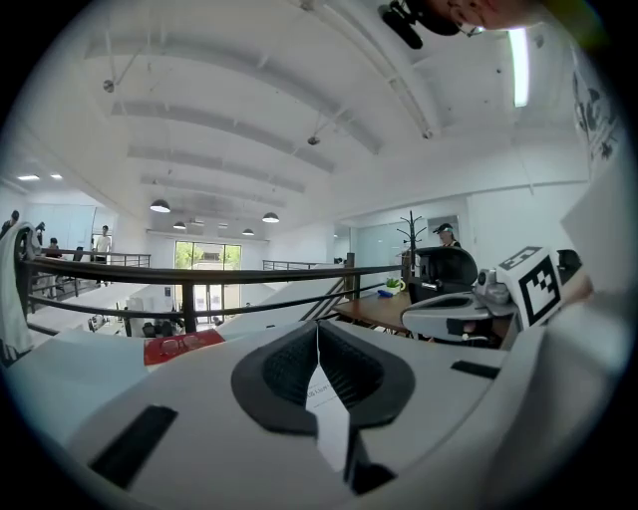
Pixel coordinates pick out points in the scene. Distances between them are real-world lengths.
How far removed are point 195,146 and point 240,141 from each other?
119.2 centimetres

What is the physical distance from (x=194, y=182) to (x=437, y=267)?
592.8cm

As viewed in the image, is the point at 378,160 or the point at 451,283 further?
the point at 378,160

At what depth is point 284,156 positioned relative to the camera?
3.384m

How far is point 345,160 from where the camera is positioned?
3552 mm

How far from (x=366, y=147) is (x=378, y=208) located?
4.666 ft

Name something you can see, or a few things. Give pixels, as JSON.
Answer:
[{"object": "red book", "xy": [180, 346]}]

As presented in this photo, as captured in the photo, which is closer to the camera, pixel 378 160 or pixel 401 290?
pixel 401 290

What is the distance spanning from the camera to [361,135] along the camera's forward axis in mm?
2537

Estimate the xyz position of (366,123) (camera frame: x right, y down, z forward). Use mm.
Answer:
(903, -2442, 2242)

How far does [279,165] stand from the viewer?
12.347ft

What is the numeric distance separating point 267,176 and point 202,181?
2156 mm

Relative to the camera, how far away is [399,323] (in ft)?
2.485

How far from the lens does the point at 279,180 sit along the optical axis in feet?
14.548

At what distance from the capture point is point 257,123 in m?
2.297

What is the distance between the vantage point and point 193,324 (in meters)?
0.624

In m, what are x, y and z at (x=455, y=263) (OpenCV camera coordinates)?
(0.540, 0.045, 0.473)
